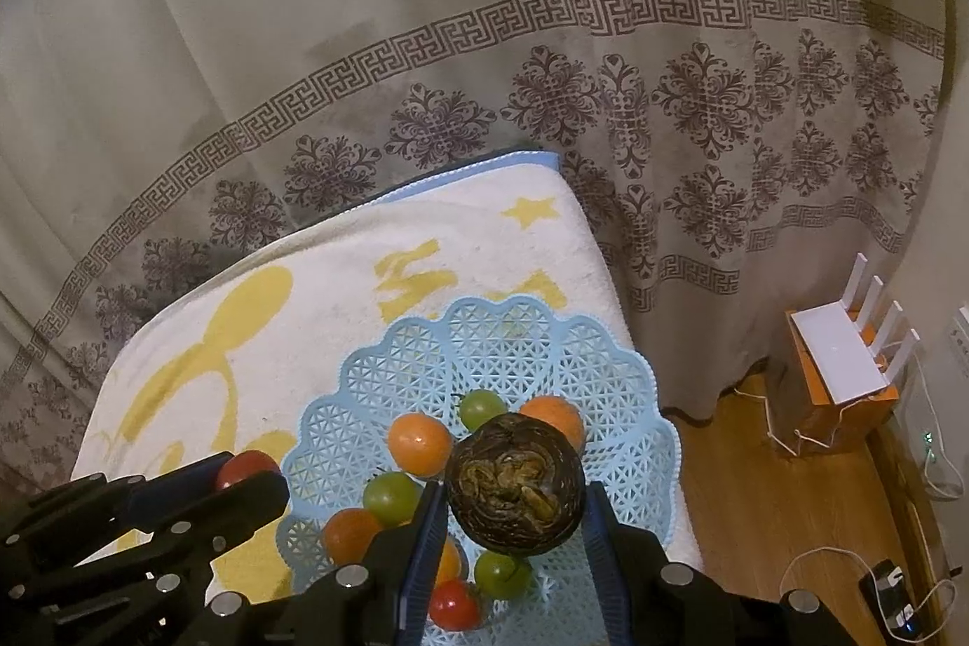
To end up at the light blue lattice basket at column 513, row 346, should the orange box at column 801, row 406 be nudged left or right? Format: JSON Answer: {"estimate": "left"}
Direction check: does moving the orange box at column 801, row 406 to the dark brown round fruit at column 513, row 479 mean going left or right in the image? Format: JSON Answer: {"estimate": "left"}
Is the dark brown round fruit at column 513, row 479 wider than a width of 20 millimeters? Format: JSON Answer: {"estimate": true}
